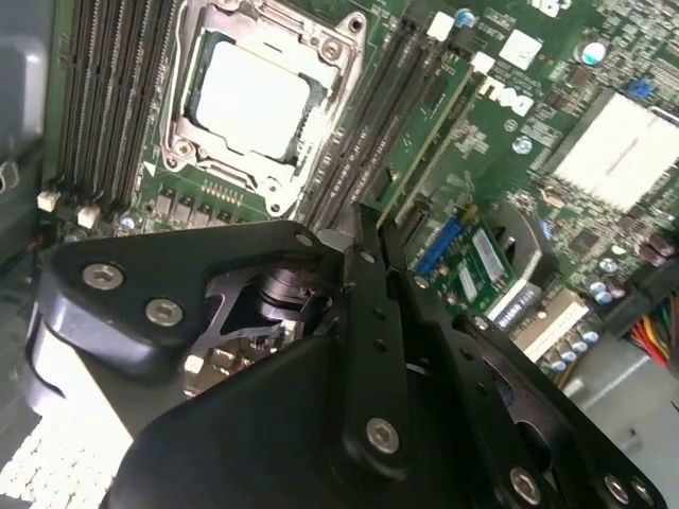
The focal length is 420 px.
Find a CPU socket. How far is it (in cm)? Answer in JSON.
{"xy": [267, 76], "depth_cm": 18.0}
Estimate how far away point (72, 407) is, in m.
0.074
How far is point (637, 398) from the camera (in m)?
0.219
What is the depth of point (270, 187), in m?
0.210
